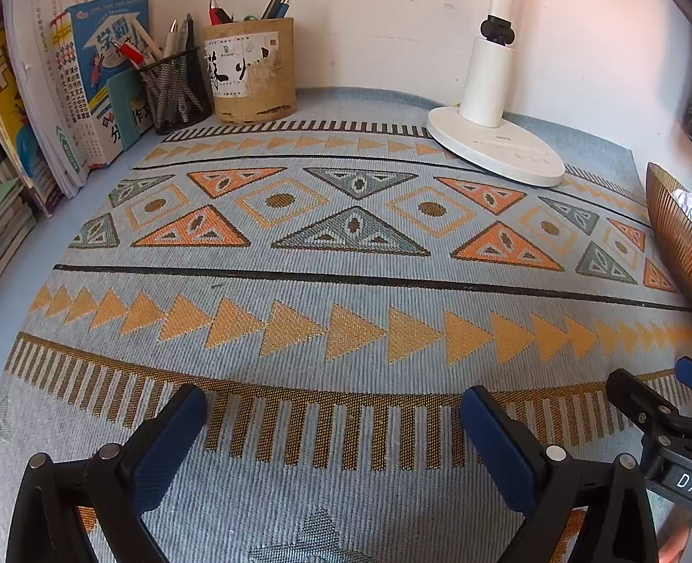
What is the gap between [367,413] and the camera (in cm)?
10.8

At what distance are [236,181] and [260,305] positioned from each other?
119 mm

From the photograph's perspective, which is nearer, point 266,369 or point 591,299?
point 266,369

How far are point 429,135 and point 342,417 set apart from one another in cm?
27.4

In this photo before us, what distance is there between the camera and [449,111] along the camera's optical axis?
0.951ft

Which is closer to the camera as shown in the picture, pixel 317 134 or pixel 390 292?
pixel 390 292

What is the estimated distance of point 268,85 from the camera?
254 mm

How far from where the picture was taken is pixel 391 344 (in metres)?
0.127

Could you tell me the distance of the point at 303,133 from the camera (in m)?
0.264

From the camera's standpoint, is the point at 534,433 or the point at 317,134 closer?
the point at 534,433

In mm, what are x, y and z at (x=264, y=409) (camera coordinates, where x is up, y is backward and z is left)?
(-49, -106, 31)

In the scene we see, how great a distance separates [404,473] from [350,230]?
0.423ft

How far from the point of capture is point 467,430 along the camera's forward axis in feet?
0.322

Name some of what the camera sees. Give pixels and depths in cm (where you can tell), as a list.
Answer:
- black mesh pen holder (177, 92)
- tan pen cup (252, 71): 23.5 cm
- patterned mat (334, 286): 14.6 cm

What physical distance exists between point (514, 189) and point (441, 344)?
0.176 m

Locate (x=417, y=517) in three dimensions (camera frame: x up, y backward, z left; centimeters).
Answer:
(-8.3, -8.1, -2.7)

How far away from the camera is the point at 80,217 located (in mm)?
187

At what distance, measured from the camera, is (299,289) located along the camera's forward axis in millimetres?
145
